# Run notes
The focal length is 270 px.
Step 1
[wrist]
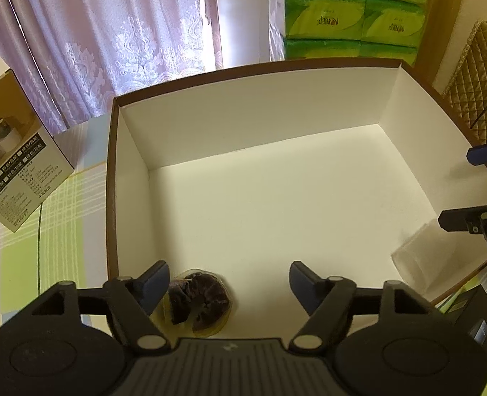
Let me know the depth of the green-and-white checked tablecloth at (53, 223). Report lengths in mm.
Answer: approximately 276 mm
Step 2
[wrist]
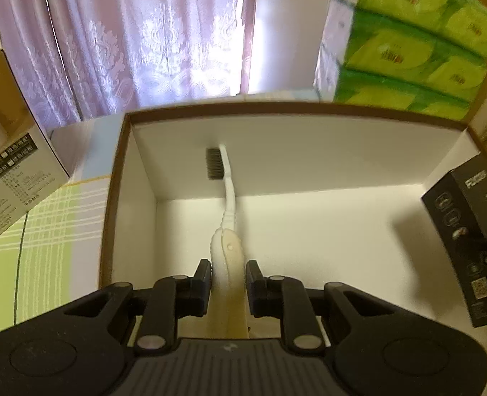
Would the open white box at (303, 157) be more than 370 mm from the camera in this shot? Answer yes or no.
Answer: no
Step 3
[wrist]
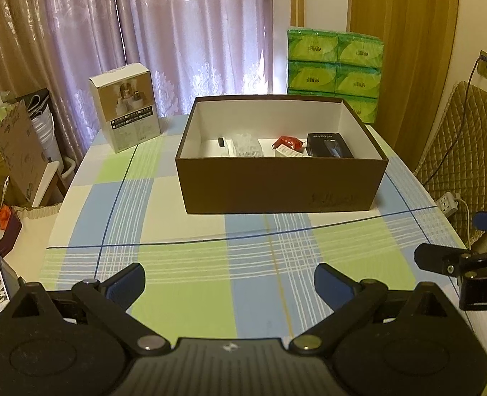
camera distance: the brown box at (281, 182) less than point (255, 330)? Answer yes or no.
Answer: no
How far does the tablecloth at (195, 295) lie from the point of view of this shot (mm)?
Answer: approximately 354 mm
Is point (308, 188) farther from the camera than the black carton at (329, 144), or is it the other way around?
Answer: the black carton at (329, 144)
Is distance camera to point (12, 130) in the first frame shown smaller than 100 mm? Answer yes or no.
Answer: no
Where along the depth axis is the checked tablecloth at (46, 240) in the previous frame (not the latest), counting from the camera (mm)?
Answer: approximately 223 mm
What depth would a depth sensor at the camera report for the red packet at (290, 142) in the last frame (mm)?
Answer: approximately 578 mm
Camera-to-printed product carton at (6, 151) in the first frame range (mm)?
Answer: approximately 211 mm
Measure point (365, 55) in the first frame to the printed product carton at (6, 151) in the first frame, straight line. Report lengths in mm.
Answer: approximately 527 mm
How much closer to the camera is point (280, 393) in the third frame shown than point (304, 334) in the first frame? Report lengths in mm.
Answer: 21 mm
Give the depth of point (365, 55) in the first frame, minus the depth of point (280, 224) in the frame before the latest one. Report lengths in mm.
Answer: 106 mm
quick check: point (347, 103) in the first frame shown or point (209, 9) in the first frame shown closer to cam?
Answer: point (347, 103) in the first frame shown
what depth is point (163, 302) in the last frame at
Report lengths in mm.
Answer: approximately 344 mm
